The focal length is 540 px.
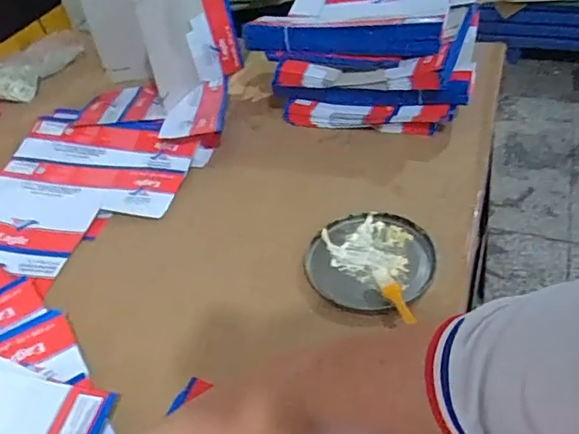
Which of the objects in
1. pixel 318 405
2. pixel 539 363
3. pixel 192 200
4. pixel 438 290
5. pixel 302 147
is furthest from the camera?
pixel 302 147

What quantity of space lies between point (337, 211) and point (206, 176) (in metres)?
0.246

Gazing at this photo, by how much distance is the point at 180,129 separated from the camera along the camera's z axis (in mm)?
932

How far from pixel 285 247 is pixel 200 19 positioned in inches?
22.81

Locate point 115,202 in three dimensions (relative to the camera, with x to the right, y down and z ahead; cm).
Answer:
(-28.4, -2.3, 86.6)

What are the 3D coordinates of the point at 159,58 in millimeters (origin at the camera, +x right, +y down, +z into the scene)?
(-278, -340, 1126)

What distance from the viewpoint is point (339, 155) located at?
92.1 cm

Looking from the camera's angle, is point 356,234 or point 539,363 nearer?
point 539,363

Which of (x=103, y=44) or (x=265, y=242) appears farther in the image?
(x=103, y=44)

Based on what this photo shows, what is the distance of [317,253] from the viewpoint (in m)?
0.742

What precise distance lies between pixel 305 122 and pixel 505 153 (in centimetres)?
124.3

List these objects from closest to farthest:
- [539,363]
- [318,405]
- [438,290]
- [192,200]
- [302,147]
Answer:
[539,363], [318,405], [438,290], [192,200], [302,147]

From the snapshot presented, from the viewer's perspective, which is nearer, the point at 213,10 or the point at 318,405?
the point at 318,405

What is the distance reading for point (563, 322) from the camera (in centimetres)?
26.5

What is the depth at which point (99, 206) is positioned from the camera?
0.863 meters

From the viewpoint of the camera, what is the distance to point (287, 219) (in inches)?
32.85

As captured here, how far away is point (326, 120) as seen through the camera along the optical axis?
97.5cm

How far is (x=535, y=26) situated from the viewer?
224.9 centimetres

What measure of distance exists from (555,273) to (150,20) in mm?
1278

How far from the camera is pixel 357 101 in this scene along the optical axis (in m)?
0.942

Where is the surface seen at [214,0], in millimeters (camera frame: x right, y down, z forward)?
(-155, -450, 1086)

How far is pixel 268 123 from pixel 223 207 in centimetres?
24.4

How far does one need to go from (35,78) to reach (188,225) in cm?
69.8
